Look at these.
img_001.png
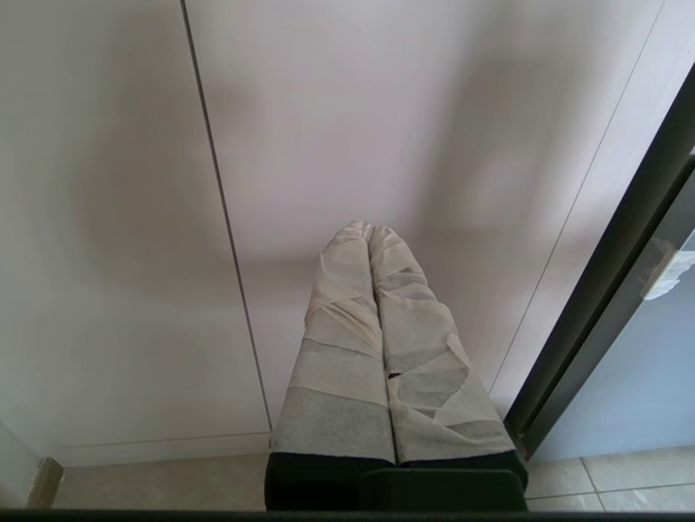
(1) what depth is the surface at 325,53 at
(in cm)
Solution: 46.4 cm
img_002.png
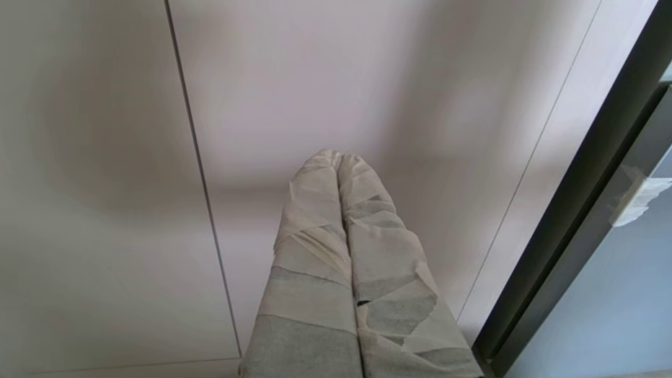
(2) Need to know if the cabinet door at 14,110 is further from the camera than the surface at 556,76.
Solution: no
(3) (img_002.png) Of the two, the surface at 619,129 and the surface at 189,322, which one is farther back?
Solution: the surface at 189,322
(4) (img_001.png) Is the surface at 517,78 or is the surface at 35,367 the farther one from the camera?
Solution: the surface at 35,367
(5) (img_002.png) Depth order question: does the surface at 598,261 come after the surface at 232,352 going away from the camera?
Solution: no
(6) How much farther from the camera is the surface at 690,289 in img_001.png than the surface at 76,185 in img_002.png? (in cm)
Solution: 10.6 cm
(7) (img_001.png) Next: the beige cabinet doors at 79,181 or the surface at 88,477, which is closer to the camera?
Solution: the beige cabinet doors at 79,181
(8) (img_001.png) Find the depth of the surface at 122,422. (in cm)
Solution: 89.3 cm
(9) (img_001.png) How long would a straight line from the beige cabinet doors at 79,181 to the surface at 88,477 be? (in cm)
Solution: 84.6 cm
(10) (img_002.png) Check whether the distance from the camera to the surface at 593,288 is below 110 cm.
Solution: yes
